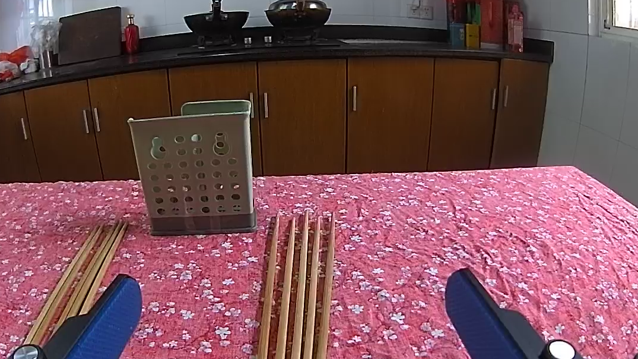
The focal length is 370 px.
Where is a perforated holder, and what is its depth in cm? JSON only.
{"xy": [194, 157], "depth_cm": 38.1}
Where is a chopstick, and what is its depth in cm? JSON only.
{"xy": [329, 262], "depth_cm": 35.9}
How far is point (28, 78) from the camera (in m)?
1.463
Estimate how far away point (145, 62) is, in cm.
139.9
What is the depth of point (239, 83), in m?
1.475
